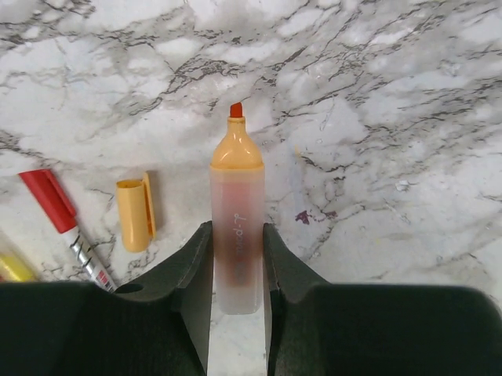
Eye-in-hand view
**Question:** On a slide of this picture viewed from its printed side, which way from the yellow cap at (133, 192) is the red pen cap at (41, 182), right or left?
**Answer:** Left.

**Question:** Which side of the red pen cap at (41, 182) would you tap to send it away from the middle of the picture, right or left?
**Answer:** Right.

